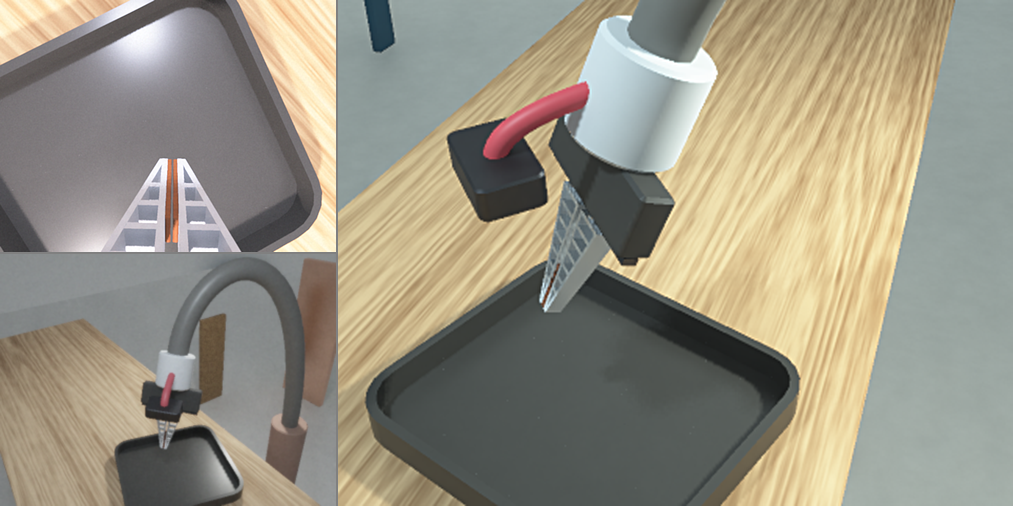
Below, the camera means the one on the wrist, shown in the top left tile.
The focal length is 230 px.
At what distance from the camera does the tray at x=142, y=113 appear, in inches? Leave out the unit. 7.7
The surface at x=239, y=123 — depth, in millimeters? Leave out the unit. 205
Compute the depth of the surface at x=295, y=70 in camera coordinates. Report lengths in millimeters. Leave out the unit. 209
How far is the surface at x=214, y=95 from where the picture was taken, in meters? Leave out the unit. 0.201
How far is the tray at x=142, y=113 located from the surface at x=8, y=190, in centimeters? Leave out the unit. 12.9
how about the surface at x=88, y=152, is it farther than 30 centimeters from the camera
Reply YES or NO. NO
